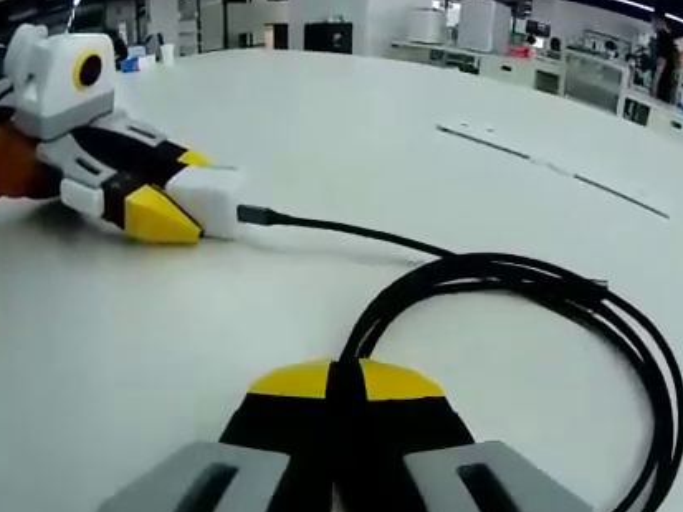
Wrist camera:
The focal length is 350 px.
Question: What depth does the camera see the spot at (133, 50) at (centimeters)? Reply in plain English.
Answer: The spot at (133, 50) has a depth from the camera of 108.8 centimeters.

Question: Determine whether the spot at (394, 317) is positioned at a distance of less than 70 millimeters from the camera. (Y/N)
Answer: N

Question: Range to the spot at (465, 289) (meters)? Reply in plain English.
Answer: Measured from the camera, the spot at (465, 289) is 0.175 meters away.

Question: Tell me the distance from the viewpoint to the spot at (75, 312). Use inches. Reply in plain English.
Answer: From the viewpoint of this photo, the spot at (75, 312) is 5.9 inches away.

